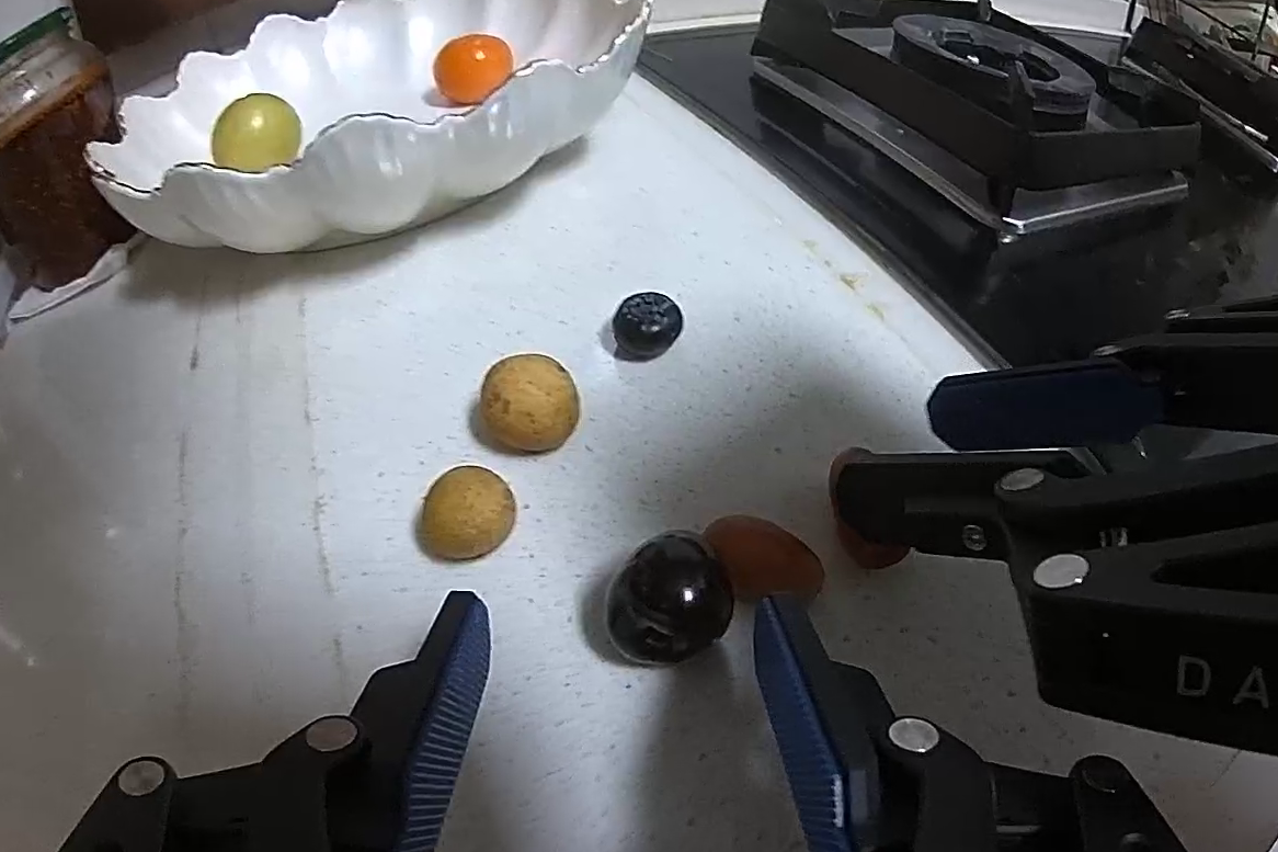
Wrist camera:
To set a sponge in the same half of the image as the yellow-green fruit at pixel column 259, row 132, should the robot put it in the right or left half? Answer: Left.
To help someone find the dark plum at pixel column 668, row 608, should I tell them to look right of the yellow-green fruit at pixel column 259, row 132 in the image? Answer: Yes.
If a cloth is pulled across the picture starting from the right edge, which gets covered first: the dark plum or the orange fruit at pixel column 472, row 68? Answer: The dark plum.
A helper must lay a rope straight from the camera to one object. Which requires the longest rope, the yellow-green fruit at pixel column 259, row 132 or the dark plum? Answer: The yellow-green fruit.
